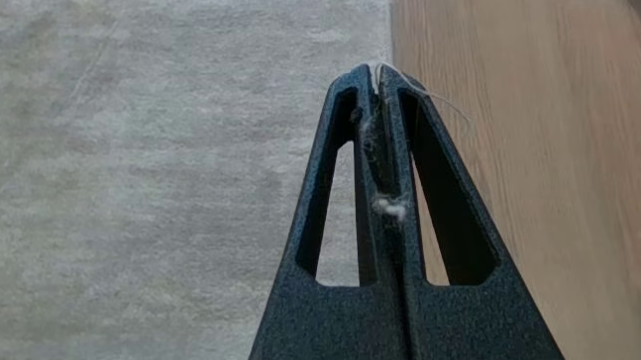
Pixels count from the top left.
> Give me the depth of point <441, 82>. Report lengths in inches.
37.5 inches
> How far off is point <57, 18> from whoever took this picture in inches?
40.5 inches
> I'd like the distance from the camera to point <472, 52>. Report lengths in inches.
39.4 inches
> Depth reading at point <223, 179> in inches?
34.3 inches
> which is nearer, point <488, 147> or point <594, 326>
Point <594, 326>
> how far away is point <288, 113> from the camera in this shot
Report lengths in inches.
36.6 inches
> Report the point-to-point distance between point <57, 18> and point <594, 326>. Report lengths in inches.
35.8 inches
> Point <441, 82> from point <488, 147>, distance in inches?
4.9 inches
